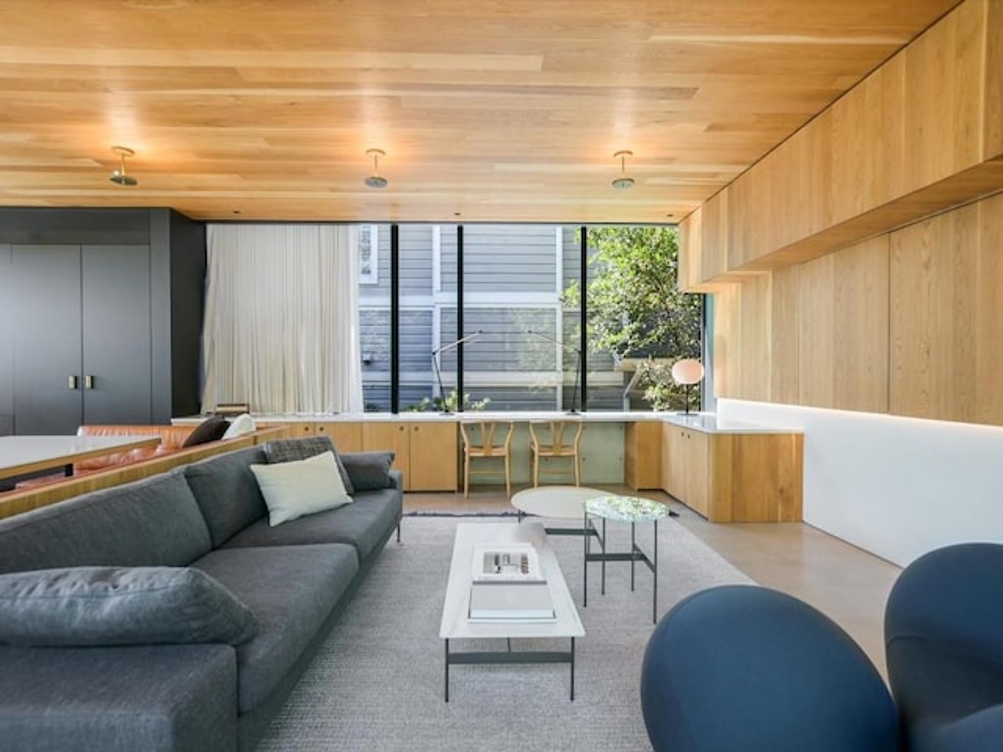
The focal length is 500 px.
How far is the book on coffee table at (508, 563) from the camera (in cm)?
217.3
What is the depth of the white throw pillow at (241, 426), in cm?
360.1
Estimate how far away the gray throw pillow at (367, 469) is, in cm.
326.4
